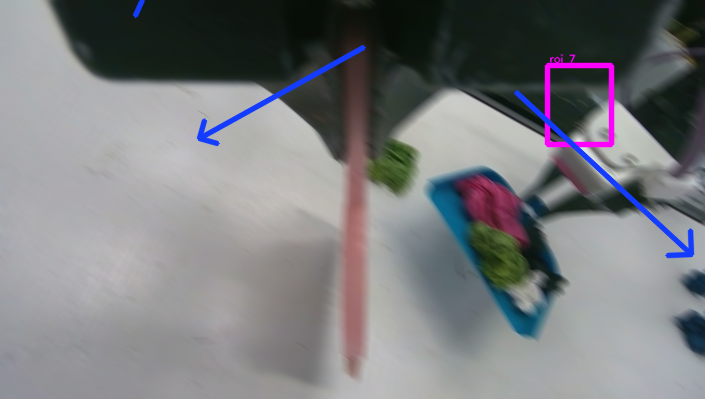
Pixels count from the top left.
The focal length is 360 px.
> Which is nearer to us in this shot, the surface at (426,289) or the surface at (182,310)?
Should be the surface at (182,310).
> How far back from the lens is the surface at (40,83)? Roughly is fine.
Somewhere near 10 inches.
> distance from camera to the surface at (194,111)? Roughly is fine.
11 inches.
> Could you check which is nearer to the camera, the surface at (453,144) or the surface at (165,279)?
The surface at (165,279), I think.
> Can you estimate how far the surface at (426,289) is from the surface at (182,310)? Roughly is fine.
8 inches
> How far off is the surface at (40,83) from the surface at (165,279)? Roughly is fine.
Somewhere around 7 inches.
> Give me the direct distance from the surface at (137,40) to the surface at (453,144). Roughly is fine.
Close to 16 inches.
